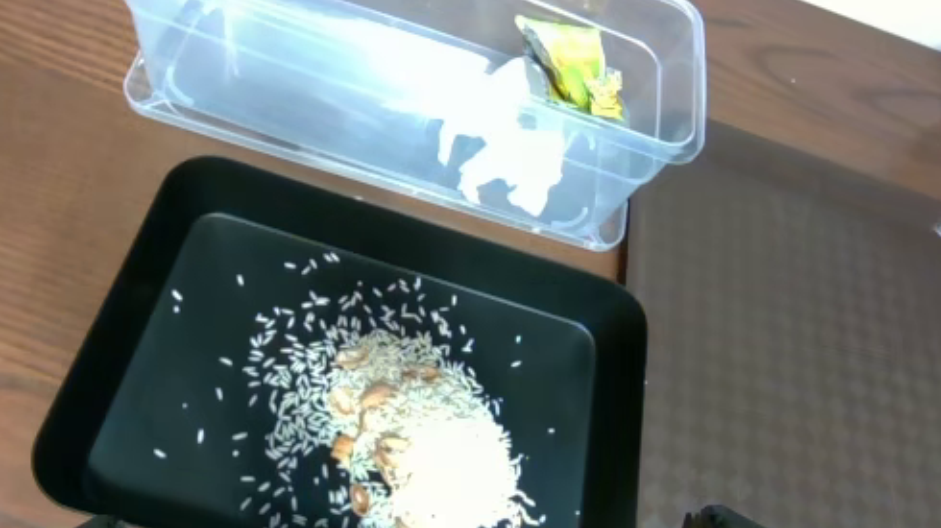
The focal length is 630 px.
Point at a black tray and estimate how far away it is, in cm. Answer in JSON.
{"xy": [239, 219], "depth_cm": 35.9}
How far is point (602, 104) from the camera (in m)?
0.315
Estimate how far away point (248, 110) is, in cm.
36.2
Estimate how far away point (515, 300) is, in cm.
37.5
